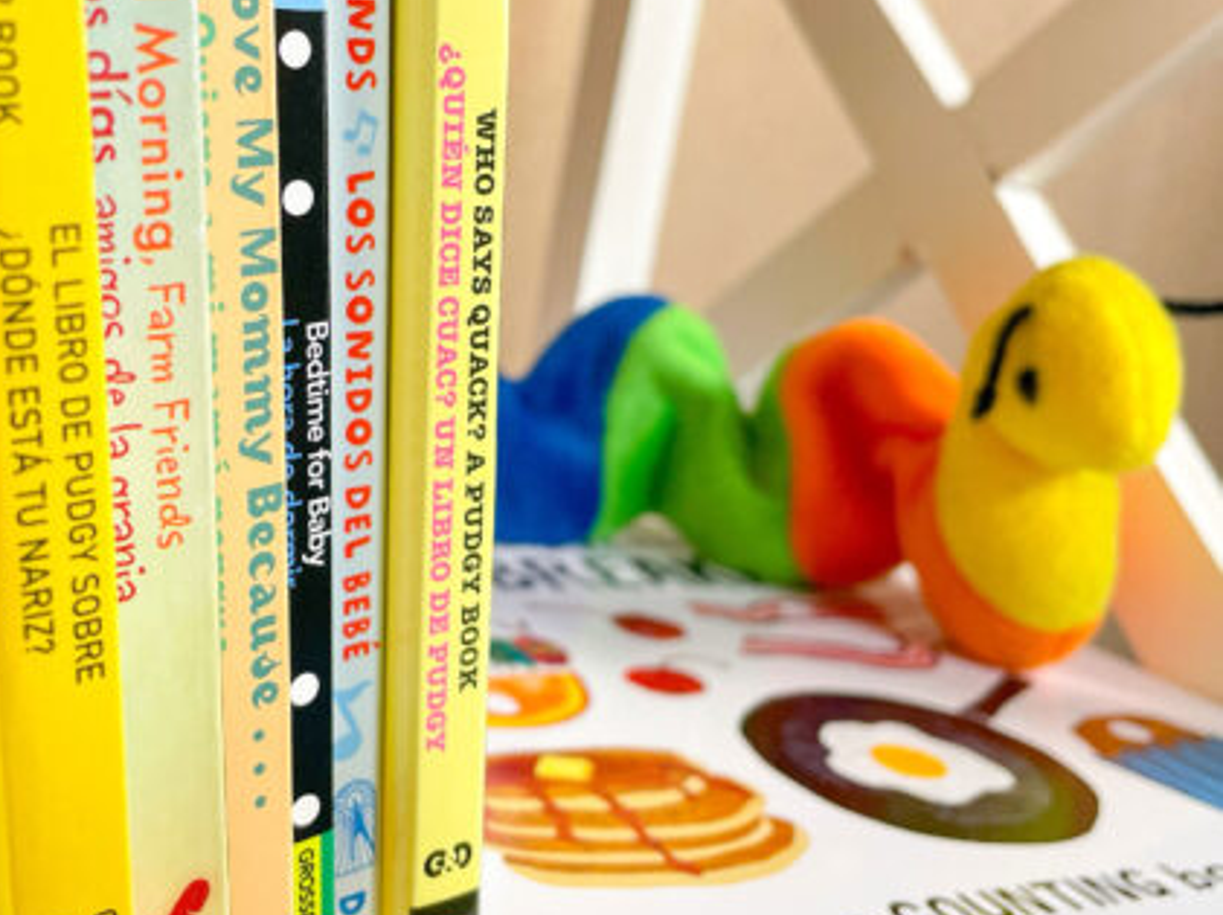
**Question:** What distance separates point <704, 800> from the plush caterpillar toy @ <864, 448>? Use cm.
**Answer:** 8.7

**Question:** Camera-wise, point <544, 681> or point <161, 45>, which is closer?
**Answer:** point <161, 45>

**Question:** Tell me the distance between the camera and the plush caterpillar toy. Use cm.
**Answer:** 35.0

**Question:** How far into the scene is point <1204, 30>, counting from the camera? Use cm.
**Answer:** 31.8

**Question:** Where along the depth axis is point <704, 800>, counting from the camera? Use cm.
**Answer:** 28.4

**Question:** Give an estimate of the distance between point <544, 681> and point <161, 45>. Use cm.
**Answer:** 13.6

